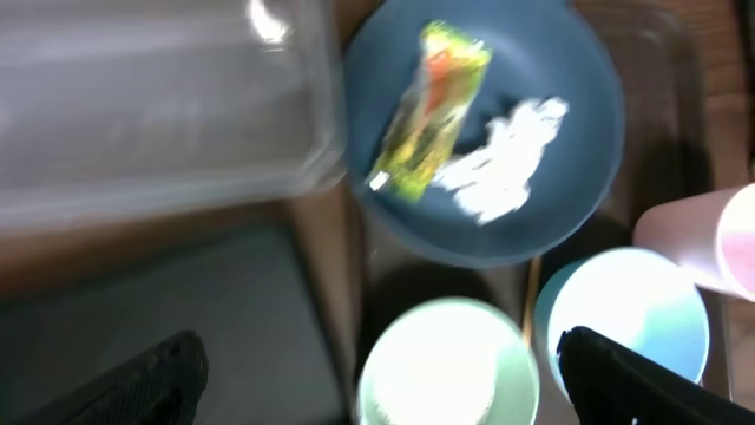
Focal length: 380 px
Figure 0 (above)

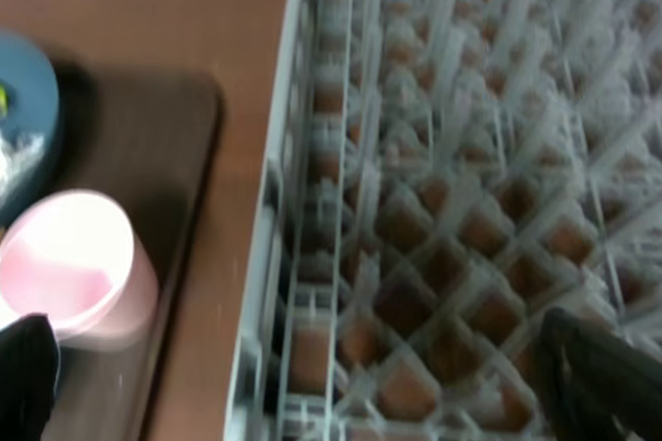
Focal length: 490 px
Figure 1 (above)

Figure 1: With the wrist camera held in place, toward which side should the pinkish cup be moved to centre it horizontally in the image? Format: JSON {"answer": "right"}
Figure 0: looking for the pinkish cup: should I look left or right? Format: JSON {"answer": "right"}
